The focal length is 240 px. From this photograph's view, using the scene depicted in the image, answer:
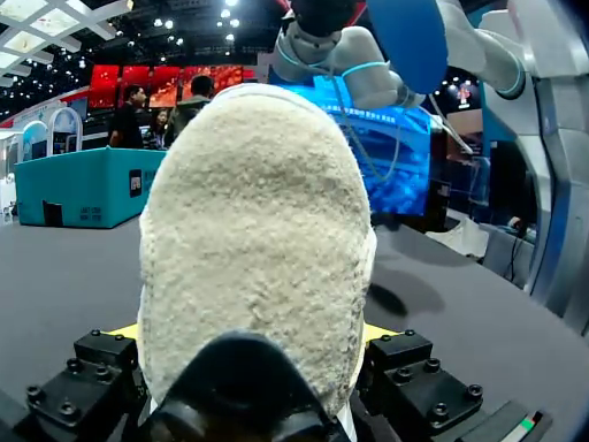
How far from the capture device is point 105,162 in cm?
30.0

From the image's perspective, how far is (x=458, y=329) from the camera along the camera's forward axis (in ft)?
0.509

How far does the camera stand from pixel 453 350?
5.15 inches

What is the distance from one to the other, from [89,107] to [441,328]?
20.008 ft

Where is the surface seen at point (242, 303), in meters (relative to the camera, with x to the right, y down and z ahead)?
(-0.012, 0.019, 0.052)

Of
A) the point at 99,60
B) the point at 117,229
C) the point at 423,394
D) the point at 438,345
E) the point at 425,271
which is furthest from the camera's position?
the point at 99,60

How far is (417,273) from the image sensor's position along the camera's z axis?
0.883 ft

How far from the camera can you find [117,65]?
3448 mm

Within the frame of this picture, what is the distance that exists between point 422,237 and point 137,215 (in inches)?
22.98

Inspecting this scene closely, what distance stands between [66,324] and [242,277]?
170 mm

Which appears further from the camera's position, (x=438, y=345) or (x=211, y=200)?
(x=438, y=345)

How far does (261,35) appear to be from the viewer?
13.781 feet

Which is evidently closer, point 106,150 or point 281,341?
point 281,341

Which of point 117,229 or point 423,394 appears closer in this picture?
point 423,394

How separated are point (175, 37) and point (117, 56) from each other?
137.4 centimetres

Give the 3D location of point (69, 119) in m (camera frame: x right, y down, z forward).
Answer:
(-4.465, -2.231, 3.025)

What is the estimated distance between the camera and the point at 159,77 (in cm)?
397.0

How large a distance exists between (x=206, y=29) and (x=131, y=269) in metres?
5.655

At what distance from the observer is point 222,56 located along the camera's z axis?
14.003 feet

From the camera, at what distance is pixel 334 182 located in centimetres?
6.3

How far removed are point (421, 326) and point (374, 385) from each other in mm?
126

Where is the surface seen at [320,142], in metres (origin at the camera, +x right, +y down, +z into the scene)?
(0.007, -0.021, 0.063)

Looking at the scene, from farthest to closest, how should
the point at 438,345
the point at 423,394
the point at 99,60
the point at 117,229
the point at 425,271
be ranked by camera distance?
the point at 99,60, the point at 117,229, the point at 425,271, the point at 438,345, the point at 423,394
